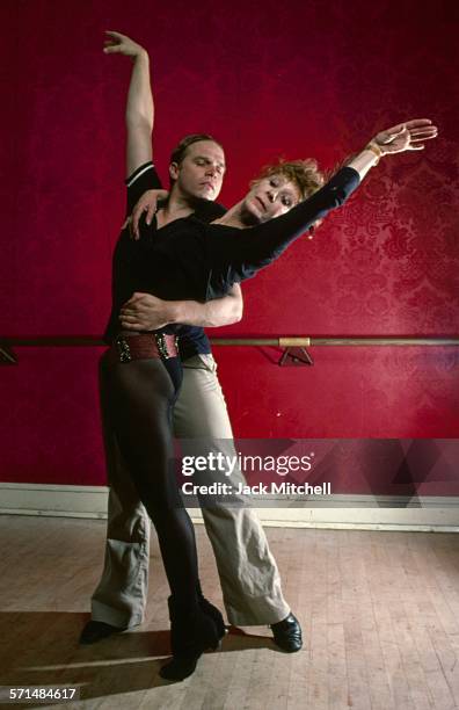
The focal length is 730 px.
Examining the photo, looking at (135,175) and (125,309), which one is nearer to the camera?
(125,309)

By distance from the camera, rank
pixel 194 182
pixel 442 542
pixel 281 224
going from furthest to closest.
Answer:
pixel 442 542 > pixel 194 182 > pixel 281 224

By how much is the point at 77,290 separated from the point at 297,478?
1335 millimetres

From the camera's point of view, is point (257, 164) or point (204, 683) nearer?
point (204, 683)

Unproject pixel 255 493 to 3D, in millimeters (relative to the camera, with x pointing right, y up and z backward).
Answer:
(119, -632, -3322)

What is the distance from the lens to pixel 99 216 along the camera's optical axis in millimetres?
3371

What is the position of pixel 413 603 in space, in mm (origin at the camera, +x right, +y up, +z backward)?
(580, -785, -2297)

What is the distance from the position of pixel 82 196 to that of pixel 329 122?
1171 millimetres

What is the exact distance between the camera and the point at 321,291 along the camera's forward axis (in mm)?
3238

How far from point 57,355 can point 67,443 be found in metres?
0.42

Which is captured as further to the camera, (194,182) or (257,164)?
(257,164)

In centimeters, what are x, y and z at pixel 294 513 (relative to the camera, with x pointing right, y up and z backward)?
(29, -71, -324)

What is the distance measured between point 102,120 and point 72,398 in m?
1.30

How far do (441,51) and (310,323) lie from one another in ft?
4.23

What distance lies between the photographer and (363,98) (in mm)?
3180

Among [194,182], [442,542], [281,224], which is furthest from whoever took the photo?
[442,542]

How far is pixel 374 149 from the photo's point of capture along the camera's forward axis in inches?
71.7

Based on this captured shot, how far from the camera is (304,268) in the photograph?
3.24 m

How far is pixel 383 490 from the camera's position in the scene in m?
3.22

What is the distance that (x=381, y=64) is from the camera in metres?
3.16

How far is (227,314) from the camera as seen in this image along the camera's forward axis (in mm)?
1929

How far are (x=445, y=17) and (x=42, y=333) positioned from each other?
2276 millimetres

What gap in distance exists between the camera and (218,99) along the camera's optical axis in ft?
10.8
